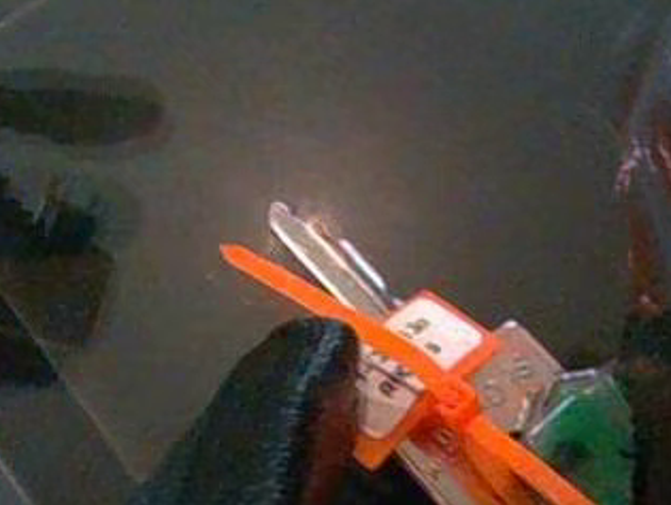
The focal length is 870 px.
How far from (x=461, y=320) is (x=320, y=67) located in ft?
0.167

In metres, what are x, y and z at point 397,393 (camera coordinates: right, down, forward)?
(0.008, 0.017, 0.107)

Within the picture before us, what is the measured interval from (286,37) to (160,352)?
5.4 centimetres

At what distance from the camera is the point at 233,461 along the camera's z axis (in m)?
0.073

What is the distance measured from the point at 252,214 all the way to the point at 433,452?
0.047 meters

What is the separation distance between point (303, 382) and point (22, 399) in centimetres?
5.7

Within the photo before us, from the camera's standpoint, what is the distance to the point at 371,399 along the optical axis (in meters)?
0.107

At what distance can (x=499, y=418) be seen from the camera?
0.106 meters

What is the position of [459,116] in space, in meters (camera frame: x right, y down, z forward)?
(0.019, -0.021, 0.135)

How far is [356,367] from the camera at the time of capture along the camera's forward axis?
0.331 feet

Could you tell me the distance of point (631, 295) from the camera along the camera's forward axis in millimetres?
123

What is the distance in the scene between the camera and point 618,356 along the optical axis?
11.0 cm

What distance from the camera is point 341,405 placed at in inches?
3.60

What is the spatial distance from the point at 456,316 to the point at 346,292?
19 millimetres

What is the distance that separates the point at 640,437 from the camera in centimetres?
9.2

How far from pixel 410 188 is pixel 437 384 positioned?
0.121ft

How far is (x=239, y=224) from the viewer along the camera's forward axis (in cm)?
13.2

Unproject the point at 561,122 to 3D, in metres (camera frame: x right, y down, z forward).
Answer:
(0.035, -0.020, 0.133)
